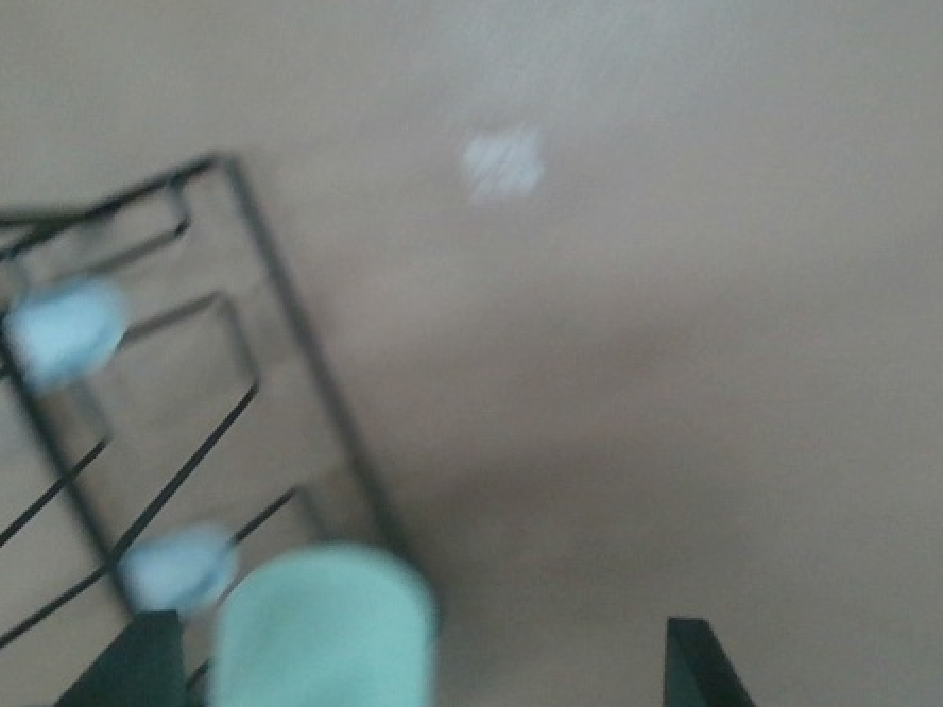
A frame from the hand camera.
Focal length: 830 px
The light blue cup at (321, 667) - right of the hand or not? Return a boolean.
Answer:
False
